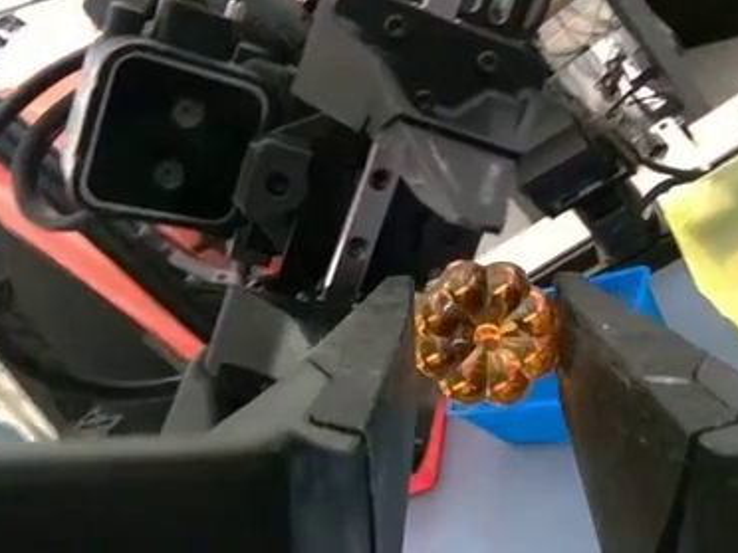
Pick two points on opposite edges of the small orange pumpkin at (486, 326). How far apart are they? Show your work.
Real size ≈ 2.1 cm
Endpoints: (486, 266), (486, 401)
Size in pixels = 401 - 266 = 135 px
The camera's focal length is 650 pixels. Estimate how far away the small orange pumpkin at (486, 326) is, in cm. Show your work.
Depth = focal length · real size / size in pixels = 650 · 2.1 / 135 = 10.1 cm
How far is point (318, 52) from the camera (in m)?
0.15
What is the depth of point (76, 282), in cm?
220.9
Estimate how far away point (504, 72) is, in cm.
15.9
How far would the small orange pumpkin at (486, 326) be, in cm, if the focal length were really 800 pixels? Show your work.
Depth = focal length · real size / size in pixels = 800 · 2.1 / 135 = 12.4 cm
